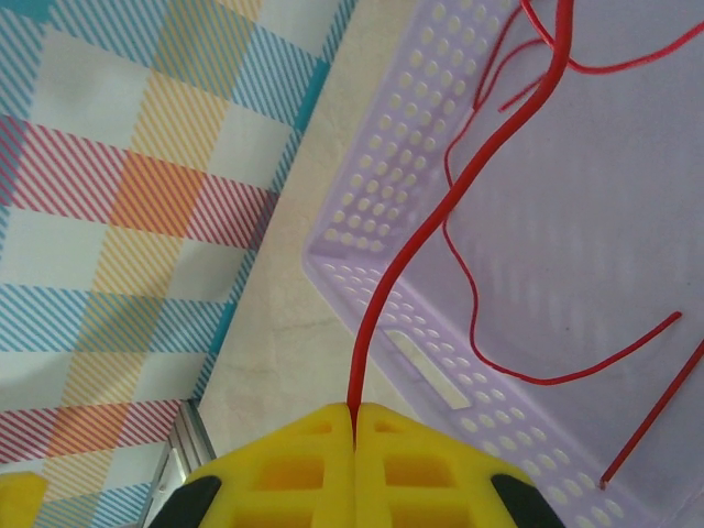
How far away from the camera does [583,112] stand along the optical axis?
25.8 cm

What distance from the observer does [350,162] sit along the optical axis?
0.296 metres

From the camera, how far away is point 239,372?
535mm

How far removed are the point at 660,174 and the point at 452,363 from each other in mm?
153

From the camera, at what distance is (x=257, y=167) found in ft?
1.791

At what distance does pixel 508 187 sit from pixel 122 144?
0.389 m

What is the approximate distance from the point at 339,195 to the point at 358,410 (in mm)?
234

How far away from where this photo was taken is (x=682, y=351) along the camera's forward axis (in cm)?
20.7

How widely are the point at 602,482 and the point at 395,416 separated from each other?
19.5 cm

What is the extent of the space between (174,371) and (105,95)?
1.243 ft

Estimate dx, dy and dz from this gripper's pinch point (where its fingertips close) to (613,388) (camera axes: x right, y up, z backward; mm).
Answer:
(140, -30, -134)

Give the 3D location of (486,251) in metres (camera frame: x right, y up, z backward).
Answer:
(0.096, 0.010, -0.295)

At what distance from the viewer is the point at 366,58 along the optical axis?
42.9cm

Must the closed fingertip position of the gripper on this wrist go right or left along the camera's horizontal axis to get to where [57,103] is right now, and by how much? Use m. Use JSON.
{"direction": "left", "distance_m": 0.276}

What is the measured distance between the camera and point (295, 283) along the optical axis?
0.468 metres

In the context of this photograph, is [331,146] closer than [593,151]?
No

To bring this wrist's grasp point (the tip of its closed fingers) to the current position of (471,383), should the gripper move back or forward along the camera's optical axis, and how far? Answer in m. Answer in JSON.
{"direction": "forward", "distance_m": 0.163}

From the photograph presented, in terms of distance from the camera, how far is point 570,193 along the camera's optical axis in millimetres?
258

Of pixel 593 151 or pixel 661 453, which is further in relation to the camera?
pixel 593 151

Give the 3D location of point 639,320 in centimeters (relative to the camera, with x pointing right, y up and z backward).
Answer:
(15.2, -2.9, -22.2)

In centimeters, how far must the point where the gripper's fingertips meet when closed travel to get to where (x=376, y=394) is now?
27.5

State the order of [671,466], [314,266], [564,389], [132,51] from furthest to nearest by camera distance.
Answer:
[132,51] > [314,266] > [564,389] > [671,466]

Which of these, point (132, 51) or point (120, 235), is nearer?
point (132, 51)

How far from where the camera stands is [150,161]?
474mm

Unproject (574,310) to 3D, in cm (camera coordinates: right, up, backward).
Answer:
(13.1, -2.6, -24.7)

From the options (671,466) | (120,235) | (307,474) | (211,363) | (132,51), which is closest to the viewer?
(307,474)

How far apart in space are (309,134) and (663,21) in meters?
0.333
